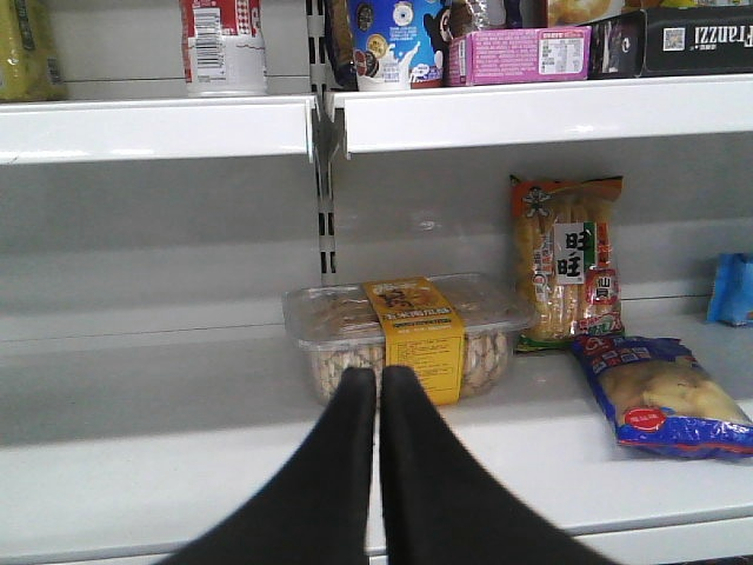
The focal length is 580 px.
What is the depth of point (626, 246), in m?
0.757
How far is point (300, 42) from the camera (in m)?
0.647
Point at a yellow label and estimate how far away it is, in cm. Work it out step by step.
Location: (421, 326)
Edges: (387, 349), (463, 326)
Span in pixels = sqrt((463 - 387)^2 + (349 - 326)^2) = 79 px
True span: about 7.3 cm
Distance from the camera = focal length * true span / span in pixels = 580 * 7.3 / 79 = 53.6 cm
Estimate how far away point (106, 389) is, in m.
0.627
